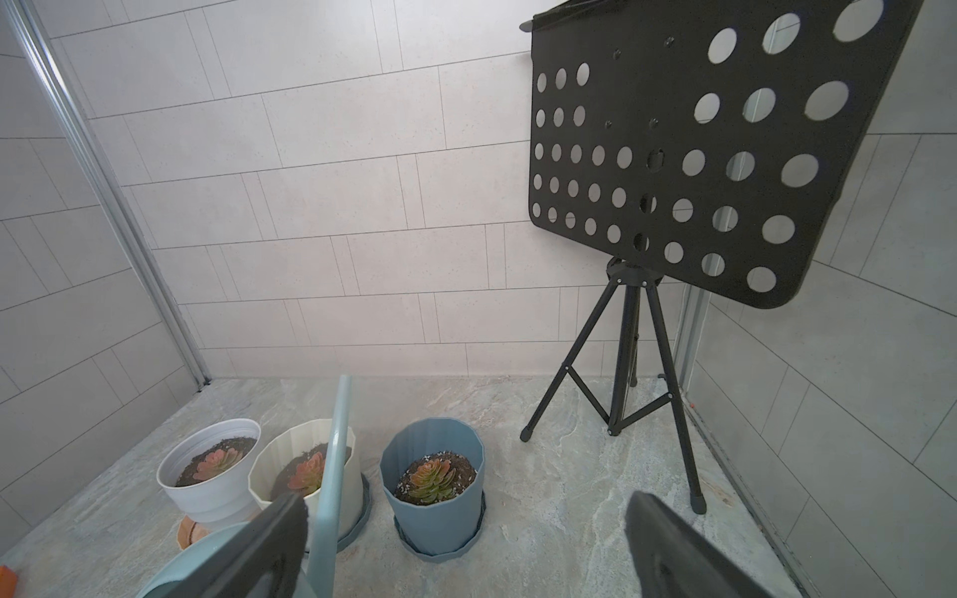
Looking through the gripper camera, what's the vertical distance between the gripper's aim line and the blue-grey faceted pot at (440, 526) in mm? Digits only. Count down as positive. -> 301
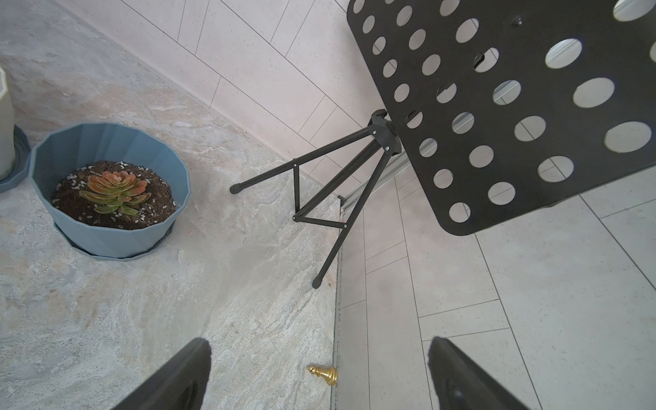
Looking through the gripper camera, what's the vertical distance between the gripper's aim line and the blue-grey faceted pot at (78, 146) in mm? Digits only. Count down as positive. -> -38
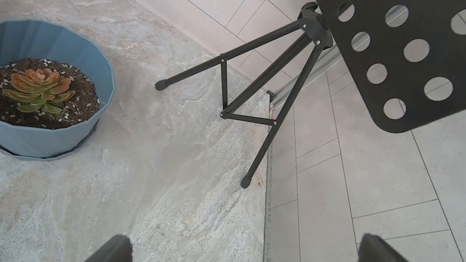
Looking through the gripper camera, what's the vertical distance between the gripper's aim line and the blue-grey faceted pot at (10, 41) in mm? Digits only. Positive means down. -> -30
